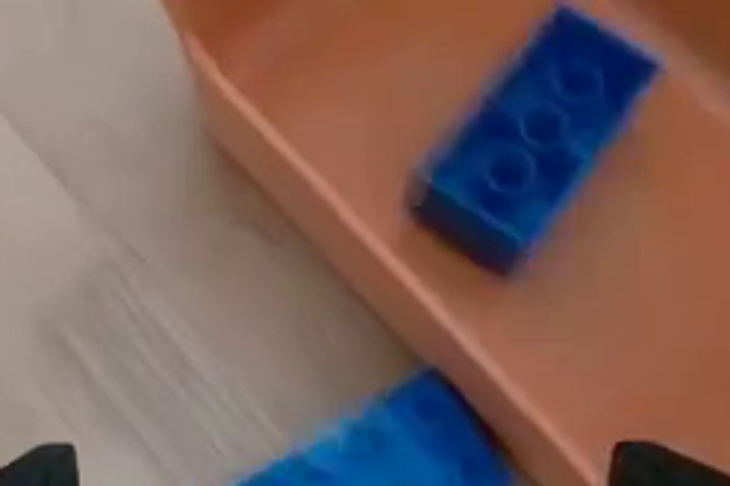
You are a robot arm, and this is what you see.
Q: Does the blue block at pixel (495, 181) measure under 1.3 cm across? Return JSON.
A: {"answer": false}
Q: Say right or left: which way should the blue block at pixel (495, 181) move to be centred horizontally in this photo? Return JSON.
A: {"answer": "left"}
